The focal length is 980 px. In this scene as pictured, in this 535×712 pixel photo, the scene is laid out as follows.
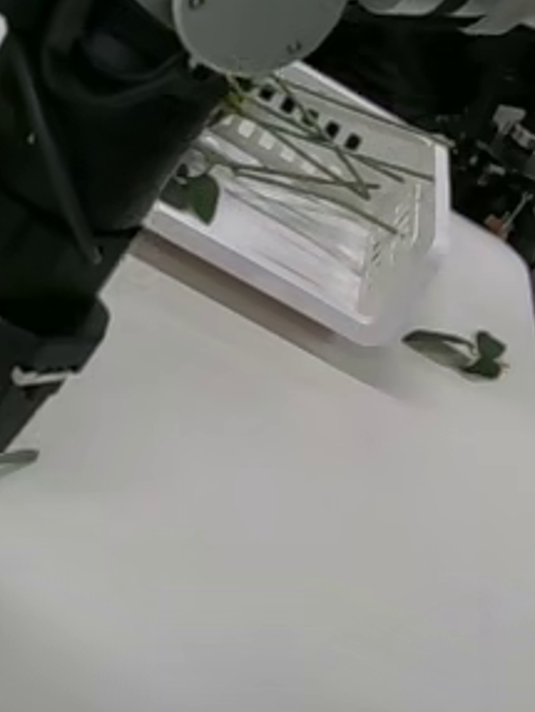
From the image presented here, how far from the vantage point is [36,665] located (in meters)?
0.478

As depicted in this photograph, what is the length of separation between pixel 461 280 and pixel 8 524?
0.637 m

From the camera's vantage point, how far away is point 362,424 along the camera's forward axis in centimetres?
75.1

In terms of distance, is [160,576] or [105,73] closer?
[105,73]

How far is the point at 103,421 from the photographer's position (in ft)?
2.022

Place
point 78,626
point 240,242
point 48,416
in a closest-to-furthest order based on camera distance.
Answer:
point 78,626 → point 48,416 → point 240,242

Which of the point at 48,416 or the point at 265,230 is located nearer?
the point at 48,416

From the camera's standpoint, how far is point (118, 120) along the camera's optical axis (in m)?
0.348

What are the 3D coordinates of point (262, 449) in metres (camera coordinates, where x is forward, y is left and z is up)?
(0.673, 0.003, -0.062)

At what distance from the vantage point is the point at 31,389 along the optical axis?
423mm

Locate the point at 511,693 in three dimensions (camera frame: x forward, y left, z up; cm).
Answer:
(62.0, -15.0, -20.5)

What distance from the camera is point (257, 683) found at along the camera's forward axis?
0.533 meters

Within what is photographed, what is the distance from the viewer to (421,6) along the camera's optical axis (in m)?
0.388

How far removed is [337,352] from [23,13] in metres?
0.515

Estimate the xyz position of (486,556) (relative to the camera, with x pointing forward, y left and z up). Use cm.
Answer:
(70.6, -15.5, -14.0)

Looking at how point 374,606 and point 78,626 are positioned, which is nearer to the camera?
point 78,626

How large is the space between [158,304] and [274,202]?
0.785ft

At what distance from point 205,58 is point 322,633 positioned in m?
0.370

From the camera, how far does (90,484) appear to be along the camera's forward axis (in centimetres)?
57.5

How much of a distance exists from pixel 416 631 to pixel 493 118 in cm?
74.2

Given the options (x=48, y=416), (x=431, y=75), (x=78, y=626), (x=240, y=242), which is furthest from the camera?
(x=431, y=75)

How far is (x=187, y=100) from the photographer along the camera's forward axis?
351mm

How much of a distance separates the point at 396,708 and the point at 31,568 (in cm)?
21.9
